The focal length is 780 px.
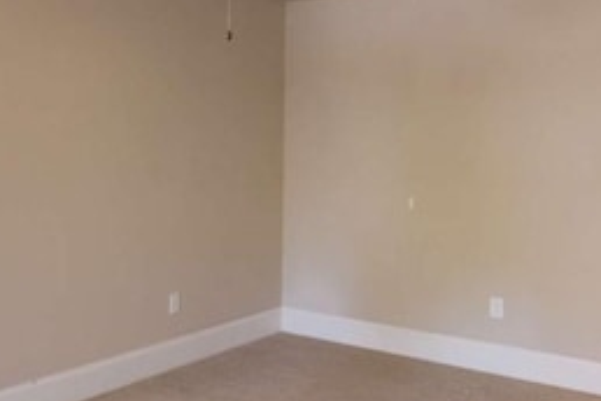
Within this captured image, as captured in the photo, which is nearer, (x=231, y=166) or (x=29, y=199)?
(x=29, y=199)

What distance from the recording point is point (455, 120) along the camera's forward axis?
17.0 feet

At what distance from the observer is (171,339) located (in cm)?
472

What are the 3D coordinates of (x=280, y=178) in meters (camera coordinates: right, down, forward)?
(-0.17, -0.17, 5.76)

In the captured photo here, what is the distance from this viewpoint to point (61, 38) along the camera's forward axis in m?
3.83

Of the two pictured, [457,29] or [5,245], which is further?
[457,29]

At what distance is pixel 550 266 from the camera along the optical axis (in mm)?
4906

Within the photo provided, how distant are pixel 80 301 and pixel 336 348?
2004mm

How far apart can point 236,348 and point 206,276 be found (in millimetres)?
572

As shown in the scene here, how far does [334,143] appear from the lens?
5587 millimetres

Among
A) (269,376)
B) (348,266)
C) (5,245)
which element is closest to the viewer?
(5,245)

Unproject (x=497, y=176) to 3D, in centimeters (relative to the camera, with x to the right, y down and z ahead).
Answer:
(118, -16, 506)

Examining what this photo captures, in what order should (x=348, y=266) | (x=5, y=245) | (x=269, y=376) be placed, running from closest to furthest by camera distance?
(x=5, y=245)
(x=269, y=376)
(x=348, y=266)

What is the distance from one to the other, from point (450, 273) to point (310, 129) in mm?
1377

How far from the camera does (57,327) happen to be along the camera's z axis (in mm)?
3922

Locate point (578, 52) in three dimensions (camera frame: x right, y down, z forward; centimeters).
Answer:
(156, -86, 475)

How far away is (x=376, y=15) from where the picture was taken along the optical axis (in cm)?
536

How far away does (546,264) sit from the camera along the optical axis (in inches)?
194

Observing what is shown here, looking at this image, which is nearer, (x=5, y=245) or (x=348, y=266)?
(x=5, y=245)

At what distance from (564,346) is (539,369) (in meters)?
0.21

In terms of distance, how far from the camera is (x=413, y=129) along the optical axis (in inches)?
209

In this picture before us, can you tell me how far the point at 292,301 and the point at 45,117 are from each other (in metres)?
2.62

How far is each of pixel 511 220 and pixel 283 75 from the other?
6.09 ft
